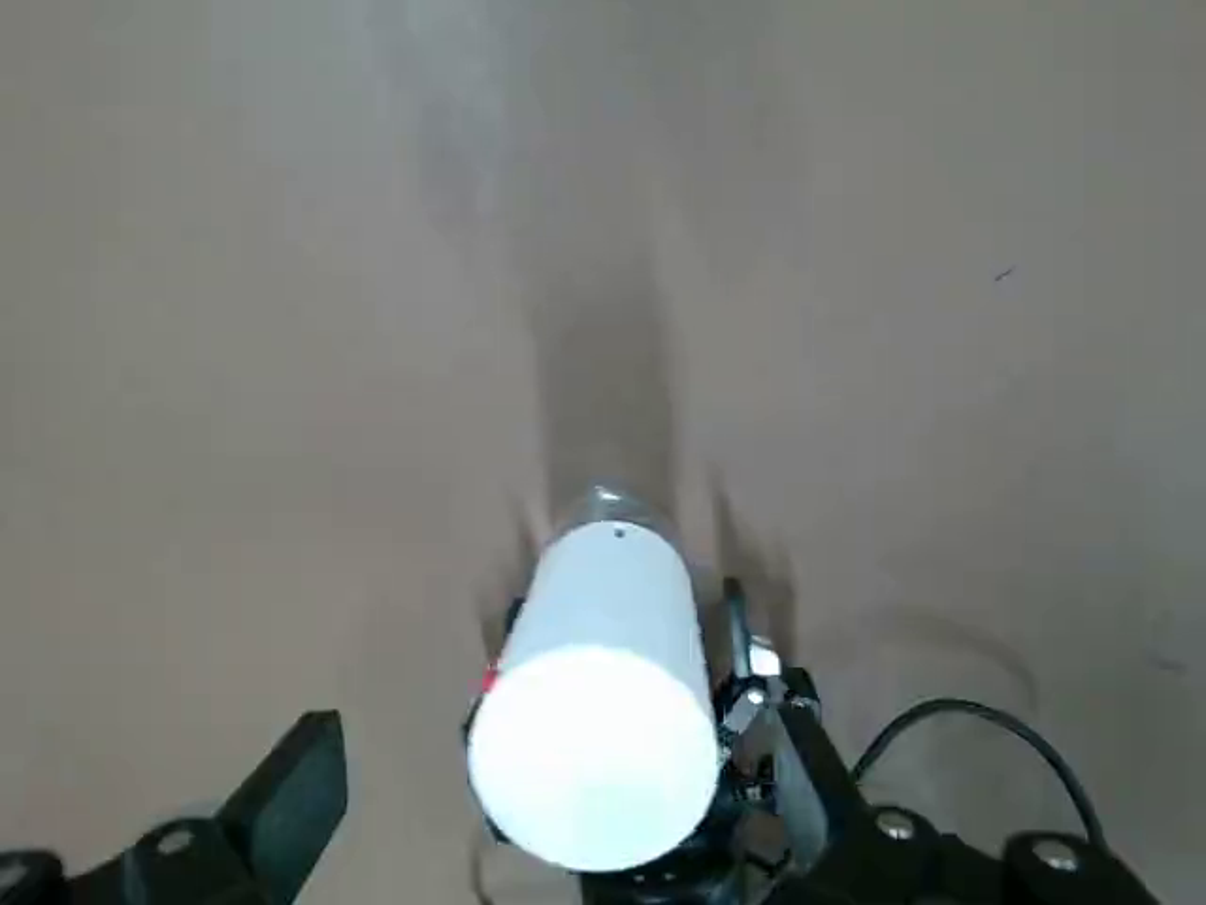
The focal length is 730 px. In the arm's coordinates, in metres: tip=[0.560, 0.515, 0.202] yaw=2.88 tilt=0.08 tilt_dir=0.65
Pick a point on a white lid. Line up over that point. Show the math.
White lid: at (598, 719)
Going straight down, the gripper lands at: (568, 697)
Error right in the image ~ 0.007 m
Error up in the image ~ -0.005 m
Image right, in the arm's axes = (cos(yaw), sin(yaw)) = (cos(2.88), sin(2.88)) = (-0.966, 0.259)
Image up, in the arm's axes = (-sin(yaw), cos(yaw)) = (-0.259, -0.966)
Move = error right * image right + error up * image up = 0.007 * (-0.966, 0.259) + (-0.005) * (-0.259, -0.966) = (-0.005, 0.007) m
New position = tip + move = (0.560, 0.515) + (-0.005, 0.007) = (0.555, 0.522) m
Distance to move = sqrt((-0.005)**2 + 0.007**2) = 0.009 m
Lined up already (within 0.02 m)? 0.009 < 0.02, so yes
